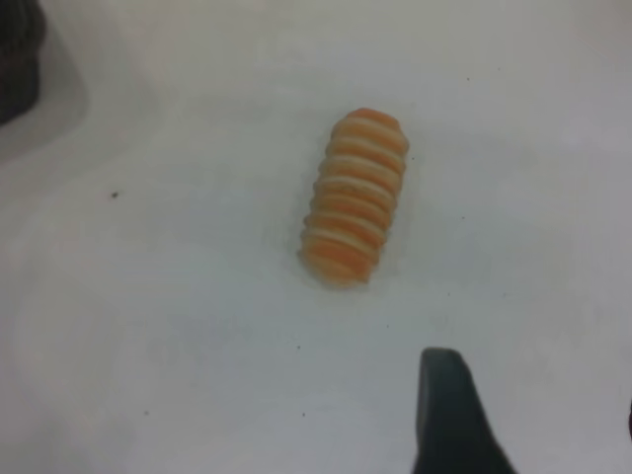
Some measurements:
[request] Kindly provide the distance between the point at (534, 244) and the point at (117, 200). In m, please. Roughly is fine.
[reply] ~0.33 meters
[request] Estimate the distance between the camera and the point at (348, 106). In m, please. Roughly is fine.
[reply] ~0.52 meters
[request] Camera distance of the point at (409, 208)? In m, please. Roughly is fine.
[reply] ~0.48 meters
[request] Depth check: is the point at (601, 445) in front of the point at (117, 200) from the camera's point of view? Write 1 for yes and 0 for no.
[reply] 1
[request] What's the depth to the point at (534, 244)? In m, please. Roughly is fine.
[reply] ~0.47 meters
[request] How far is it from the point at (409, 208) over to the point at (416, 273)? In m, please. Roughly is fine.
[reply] ~0.06 meters
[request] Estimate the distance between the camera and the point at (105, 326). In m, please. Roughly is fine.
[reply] ~0.44 meters
